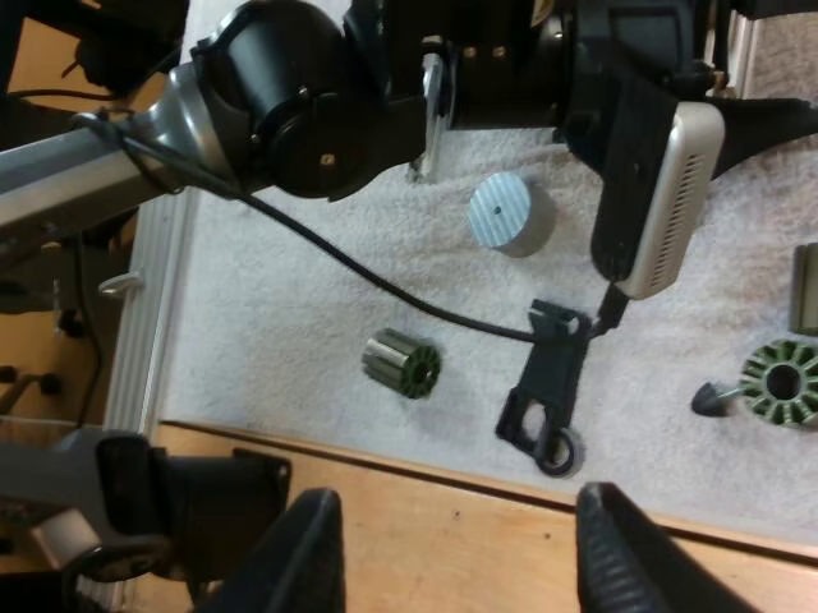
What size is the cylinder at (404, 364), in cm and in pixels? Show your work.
Actual span ~ 5.4 cm
Edges: (366, 345), (436, 380)
Span in the image = sqrt((436 - 366)**2 + (380 - 345)**2) = 78 px
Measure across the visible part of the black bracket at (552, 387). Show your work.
Actual span ~ 9.0 cm
Edges: (533, 456), (574, 312)
Span in the image = sqrt((574 - 533)**2 + (456 - 312)**2) = 150 px
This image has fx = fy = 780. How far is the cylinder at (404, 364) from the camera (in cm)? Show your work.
Depth = focal length * actual span / span in the image = 780 * 5.4 / 78 = 54.0 cm
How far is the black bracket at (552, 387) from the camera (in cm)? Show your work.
Depth = focal length * actual span / span in the image = 780 * 9.0 / 150 = 46.8 cm
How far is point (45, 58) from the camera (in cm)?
226.2
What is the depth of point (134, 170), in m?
0.344
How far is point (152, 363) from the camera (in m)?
0.776
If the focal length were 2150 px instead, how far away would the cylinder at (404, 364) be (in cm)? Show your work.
Depth = focal length * actual span / span in the image = 2150 * 5.4 / 78 = 148.8 cm
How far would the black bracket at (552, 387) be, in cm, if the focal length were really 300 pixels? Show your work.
Depth = focal length * actual span / span in the image = 300 * 9.0 / 150 = 18.0 cm
